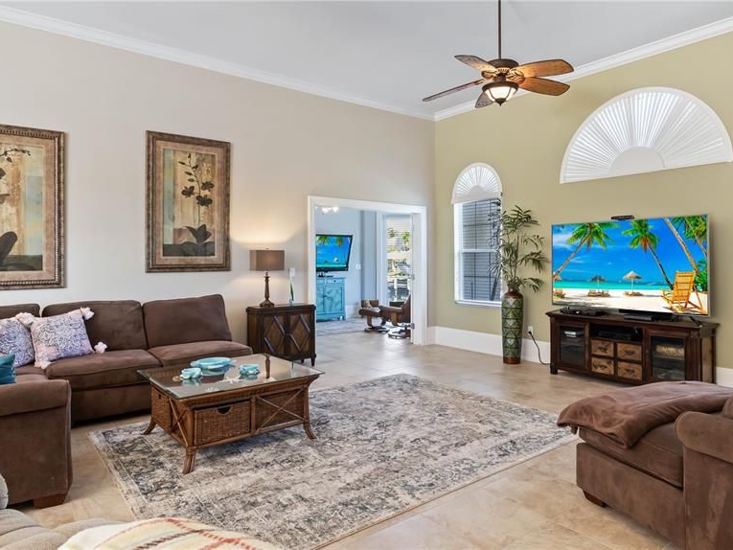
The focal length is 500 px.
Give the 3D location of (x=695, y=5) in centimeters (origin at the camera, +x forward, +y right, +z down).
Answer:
(418, 286, -234)

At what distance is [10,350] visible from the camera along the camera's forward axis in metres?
3.98

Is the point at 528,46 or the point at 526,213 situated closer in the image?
the point at 528,46

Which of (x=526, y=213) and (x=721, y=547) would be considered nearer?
(x=721, y=547)

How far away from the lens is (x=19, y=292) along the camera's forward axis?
4.70m

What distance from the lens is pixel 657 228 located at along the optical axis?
4.81 meters

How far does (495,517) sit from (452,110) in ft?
20.0

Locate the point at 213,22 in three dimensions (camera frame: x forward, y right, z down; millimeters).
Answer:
(4728, -1416, -2347)

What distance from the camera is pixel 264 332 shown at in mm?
5749

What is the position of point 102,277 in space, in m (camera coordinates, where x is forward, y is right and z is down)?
(5.07, -2.59, 0.02)

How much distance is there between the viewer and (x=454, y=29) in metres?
4.74

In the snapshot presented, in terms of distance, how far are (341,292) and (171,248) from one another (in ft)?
18.8

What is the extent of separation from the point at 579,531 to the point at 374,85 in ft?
18.1

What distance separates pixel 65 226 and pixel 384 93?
4059 mm

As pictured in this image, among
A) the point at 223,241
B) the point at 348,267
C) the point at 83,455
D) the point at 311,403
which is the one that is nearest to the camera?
the point at 83,455

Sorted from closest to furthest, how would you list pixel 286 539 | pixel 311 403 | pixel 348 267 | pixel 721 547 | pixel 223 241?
pixel 721 547 → pixel 286 539 → pixel 311 403 → pixel 223 241 → pixel 348 267

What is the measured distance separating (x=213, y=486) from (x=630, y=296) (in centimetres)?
431

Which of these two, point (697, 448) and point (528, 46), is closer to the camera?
point (697, 448)

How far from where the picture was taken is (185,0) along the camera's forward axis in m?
4.34

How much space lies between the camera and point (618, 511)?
2433mm

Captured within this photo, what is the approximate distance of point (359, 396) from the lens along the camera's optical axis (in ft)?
15.4

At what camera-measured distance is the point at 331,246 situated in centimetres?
1075

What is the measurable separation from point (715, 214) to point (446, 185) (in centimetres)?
371
